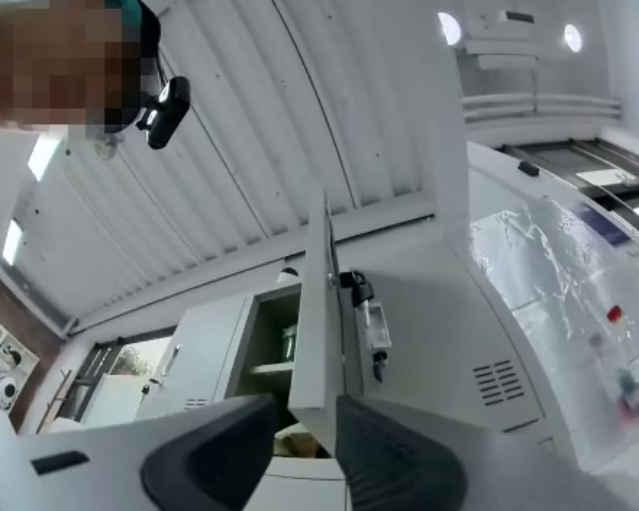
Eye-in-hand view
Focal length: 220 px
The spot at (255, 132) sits 1344mm from the camera.
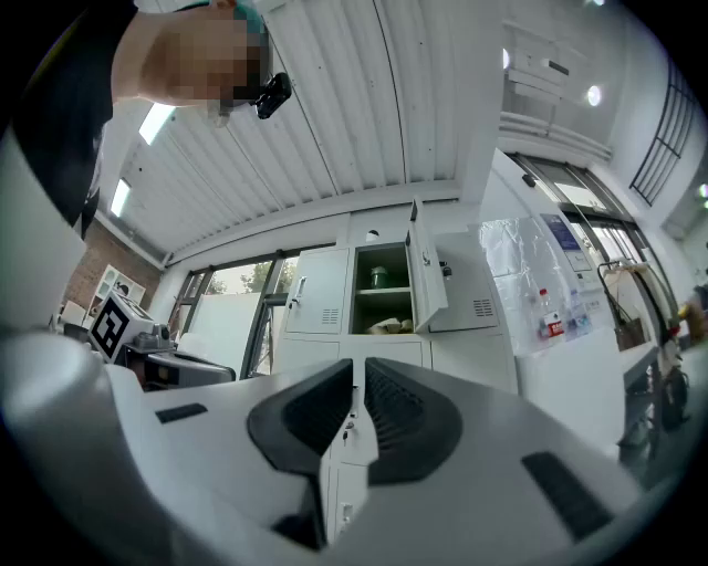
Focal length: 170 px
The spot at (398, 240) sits 772mm from the camera.
